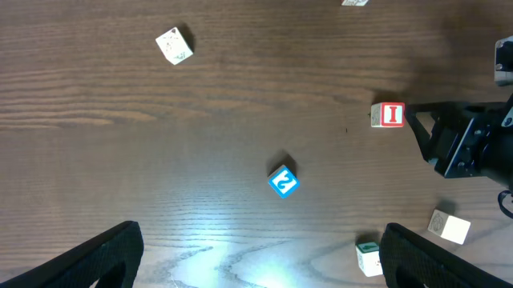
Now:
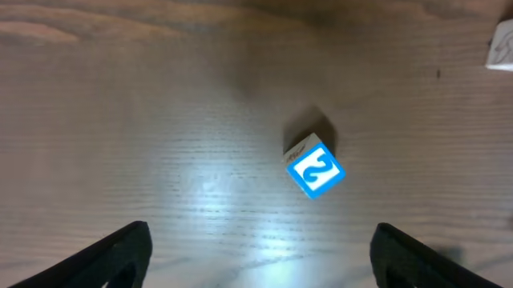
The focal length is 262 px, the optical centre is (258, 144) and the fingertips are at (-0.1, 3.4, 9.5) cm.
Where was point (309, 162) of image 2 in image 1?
[280, 178]
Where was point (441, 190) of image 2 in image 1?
[359, 194]
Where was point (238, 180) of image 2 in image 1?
[242, 193]
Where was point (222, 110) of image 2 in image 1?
[233, 154]
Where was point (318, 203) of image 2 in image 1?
[289, 205]
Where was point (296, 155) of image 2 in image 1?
[273, 175]
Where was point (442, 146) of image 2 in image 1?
[355, 169]
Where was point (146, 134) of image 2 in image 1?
[188, 169]
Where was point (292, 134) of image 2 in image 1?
[271, 165]
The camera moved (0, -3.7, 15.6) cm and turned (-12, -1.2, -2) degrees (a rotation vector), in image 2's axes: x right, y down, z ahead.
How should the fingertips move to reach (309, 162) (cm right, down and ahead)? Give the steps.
Match in image 1: (280, 178)
Lens distortion: small
With the camera's turn undone = (280, 178) rotated by (12, 1.2, 2) degrees = (285, 124)
Parallax in y = 124 - 162 = -38 px
Pixels from centre = 124 - 144 = -20 px
Depth = (focal length * move down - pixels from centre * move ahead) / parallax = (262 * (-3.7) - (-20) * 15.6) / (-38) = (-969.4 - (-312)) / (-38) = -657.4 / (-38) = 17.3 cm
Right of the camera = (x - centre x) * depth / focal length = (309 - 258) * 17.3 / 262 = 3.4 cm
Down from the camera = (y - centre y) * depth / focal length = (162 - 144) * 17.3 / 262 = 1.2 cm
From the fingertips = (right, down, depth) - fingertips = (3.4, 1.2, 17.3) - (-0.1, 3.4, 9.5) = (3.5, -2.2, 7.8) cm
Would the fingertips close on that exact spot? no
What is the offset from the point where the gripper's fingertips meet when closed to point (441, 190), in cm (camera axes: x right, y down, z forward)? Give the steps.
Match in image 1: (359, 194)
Lens distortion: small
With the camera's turn undone = (359, 194) rotated by (12, 1.2, 2) degrees = (363, 142)
Parallax in x = 363 - 441 = -78 px
Pixels from centre = 363 - 258 = 105 px
Depth = (focal length * move right - pixels from centre * move ahead) / parallax = (262 * 0 - 105 * 15.6) / (-78) = (0 - 1638) / (-78) = -1638 / (-78) = 21.0 cm
Right of the camera ≈ 14.9 cm
Down from the camera ≈ 3.7 cm
From the fingertips = (right, down, depth) - fingertips = (14.9, 3.7, 21.0) - (-0.1, 3.4, 9.5) = (15.0, 0.3, 11.5) cm
Would the fingertips close on that exact spot? no
